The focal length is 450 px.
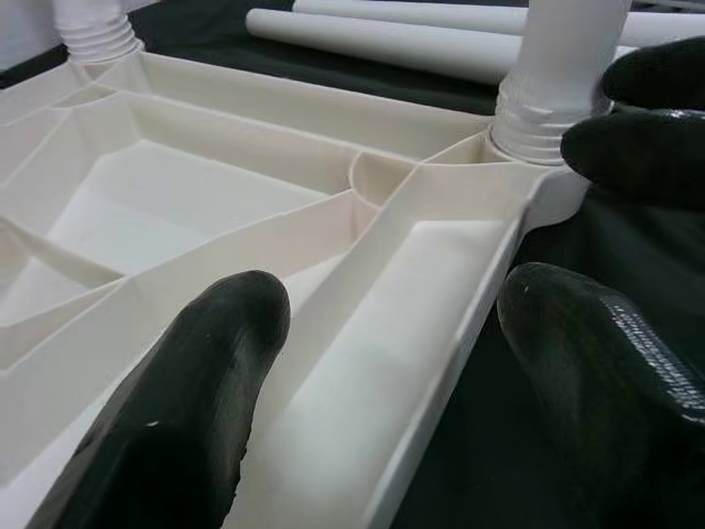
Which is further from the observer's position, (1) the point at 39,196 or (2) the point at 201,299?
(1) the point at 39,196

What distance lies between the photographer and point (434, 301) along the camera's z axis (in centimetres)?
16.1

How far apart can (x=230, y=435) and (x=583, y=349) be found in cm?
5.5

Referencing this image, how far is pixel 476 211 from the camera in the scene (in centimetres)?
18.8

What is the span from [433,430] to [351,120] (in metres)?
0.160

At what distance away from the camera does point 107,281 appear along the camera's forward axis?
0.173 m

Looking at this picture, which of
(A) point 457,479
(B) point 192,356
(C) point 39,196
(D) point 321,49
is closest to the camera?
(B) point 192,356

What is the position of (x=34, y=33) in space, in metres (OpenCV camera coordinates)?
(-0.250, -0.177, 0.340)

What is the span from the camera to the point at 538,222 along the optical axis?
0.664ft

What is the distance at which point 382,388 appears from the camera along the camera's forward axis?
13.8cm

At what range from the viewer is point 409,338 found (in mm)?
151

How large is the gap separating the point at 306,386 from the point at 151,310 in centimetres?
5.9

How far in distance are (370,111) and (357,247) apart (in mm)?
92

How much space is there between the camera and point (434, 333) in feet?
0.491

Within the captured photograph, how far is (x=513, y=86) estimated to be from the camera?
7.57 inches

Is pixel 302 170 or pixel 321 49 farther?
pixel 321 49

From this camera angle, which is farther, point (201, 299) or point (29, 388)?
point (29, 388)

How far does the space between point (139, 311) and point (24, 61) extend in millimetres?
309

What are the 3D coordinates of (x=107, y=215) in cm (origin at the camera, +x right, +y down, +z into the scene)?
(-12.7, -2.4, 22.3)

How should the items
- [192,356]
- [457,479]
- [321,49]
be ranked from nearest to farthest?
[192,356] < [457,479] < [321,49]

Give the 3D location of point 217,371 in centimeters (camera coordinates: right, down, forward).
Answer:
(-2.1, 1.6, 6.4)

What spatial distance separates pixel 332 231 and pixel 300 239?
0.015m

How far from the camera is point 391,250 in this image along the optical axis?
0.590 feet
